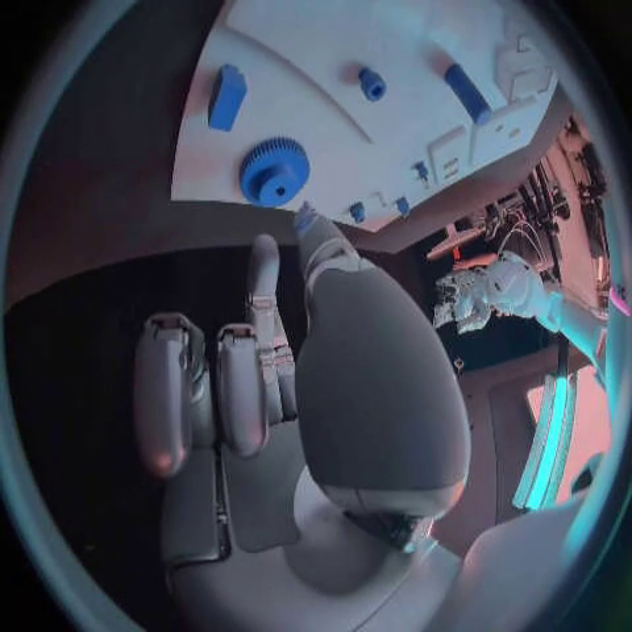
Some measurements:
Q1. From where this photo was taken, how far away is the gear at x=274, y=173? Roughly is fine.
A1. 12 cm

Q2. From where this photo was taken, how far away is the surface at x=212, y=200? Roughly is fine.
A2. 14 cm

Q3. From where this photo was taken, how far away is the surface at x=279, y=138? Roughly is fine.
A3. 11 cm

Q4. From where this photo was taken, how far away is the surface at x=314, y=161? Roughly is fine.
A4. 14 cm

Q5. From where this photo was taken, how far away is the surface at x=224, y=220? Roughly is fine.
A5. 18 cm

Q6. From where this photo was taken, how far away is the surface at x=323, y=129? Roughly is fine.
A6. 11 cm

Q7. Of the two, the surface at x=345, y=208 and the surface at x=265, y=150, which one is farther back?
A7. the surface at x=345, y=208

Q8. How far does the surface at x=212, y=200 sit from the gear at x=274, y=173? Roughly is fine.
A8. 7 cm

